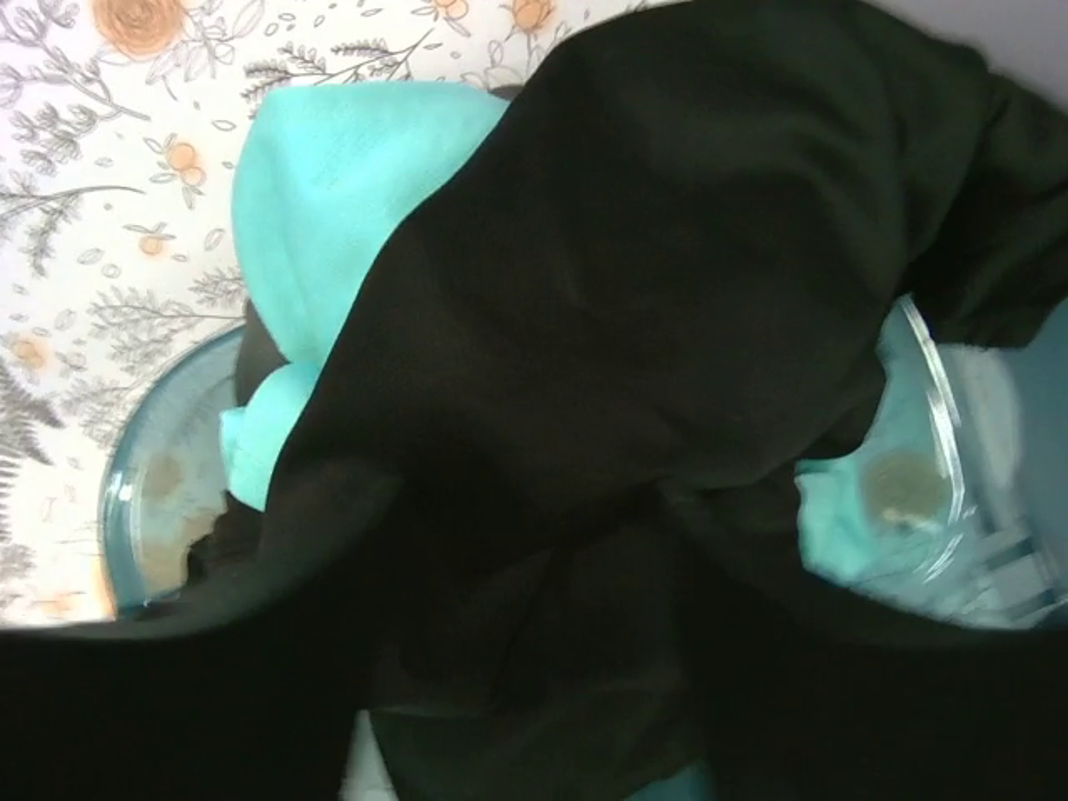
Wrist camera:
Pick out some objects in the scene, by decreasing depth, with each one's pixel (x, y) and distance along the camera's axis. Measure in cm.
1. clear plastic container: [895, 521]; 30.1 cm
2. clear plastic container: [164, 486]; 22.6 cm
3. turquoise cloth: [326, 176]; 15.7 cm

